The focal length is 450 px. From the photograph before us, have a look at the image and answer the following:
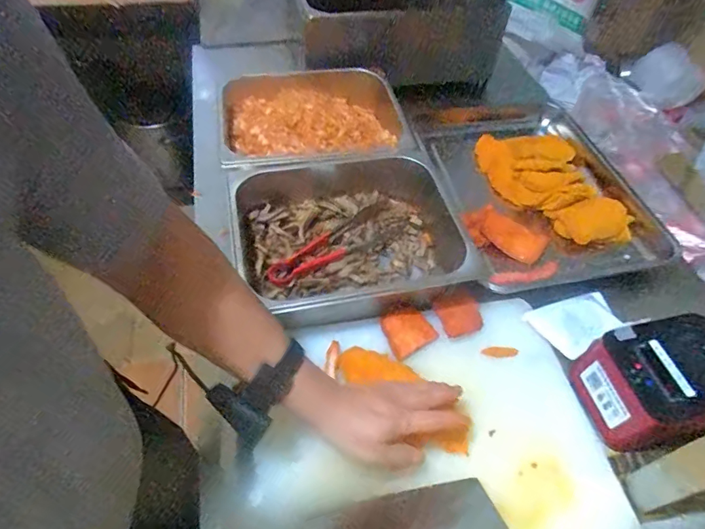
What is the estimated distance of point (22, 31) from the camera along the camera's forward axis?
0.653 metres

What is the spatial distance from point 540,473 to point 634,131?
1.711 meters

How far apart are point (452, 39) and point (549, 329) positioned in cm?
64.8

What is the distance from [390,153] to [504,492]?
1.666 ft

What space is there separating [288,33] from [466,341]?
1066 millimetres

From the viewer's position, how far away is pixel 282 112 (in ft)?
2.780

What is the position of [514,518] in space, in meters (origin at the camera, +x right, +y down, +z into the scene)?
(0.179, 0.281, 0.503)

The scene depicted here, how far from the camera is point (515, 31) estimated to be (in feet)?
5.929

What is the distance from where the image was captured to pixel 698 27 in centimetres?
159.1

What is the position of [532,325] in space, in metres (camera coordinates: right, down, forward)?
(0.258, 0.087, 0.651)

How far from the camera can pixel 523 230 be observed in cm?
75.2

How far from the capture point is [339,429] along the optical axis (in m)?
0.459

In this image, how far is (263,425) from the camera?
44.9 cm

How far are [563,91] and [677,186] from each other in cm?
61.1

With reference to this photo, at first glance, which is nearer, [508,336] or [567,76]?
[508,336]

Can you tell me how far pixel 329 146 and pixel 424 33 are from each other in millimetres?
409

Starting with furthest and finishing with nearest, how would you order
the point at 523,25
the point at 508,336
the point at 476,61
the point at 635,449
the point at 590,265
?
1. the point at 523,25
2. the point at 476,61
3. the point at 590,265
4. the point at 508,336
5. the point at 635,449

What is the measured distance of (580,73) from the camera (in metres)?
1.760

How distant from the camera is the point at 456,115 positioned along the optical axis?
1055 millimetres

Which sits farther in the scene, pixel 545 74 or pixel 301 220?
pixel 545 74

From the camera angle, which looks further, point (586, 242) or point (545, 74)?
point (545, 74)

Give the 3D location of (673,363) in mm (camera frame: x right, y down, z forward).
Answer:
(371, 115, 525)

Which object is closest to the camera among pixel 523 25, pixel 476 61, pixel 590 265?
pixel 590 265
